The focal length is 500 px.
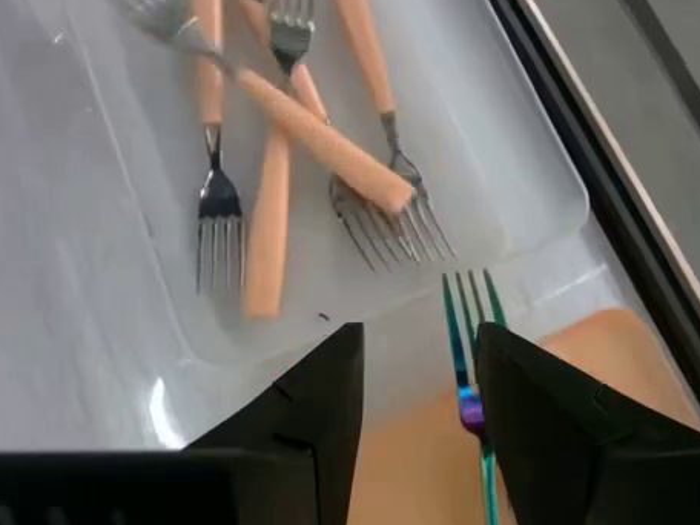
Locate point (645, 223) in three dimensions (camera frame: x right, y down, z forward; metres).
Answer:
(0.172, -0.023, 0.280)

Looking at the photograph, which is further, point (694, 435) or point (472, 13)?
point (472, 13)

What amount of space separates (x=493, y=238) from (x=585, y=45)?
1.351 metres

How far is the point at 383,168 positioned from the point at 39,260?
17.8 cm

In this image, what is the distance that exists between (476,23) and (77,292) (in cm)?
26.1

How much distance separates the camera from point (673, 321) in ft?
0.879

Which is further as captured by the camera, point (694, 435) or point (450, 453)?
point (450, 453)

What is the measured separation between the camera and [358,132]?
285 mm

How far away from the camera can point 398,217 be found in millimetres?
274

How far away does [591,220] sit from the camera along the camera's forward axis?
0.284m

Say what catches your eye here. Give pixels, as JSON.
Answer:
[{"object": "teal-handled fork", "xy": [467, 320]}]

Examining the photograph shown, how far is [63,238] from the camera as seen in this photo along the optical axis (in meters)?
0.261

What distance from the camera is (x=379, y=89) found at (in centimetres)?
29.1

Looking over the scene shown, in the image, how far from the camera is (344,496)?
3.17 inches

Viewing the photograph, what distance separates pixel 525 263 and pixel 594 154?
0.079m

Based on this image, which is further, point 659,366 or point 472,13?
point 472,13

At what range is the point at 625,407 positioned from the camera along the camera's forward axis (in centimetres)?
6.8

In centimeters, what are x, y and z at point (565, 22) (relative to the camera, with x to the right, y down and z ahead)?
(60.3, -67.1, 136.0)
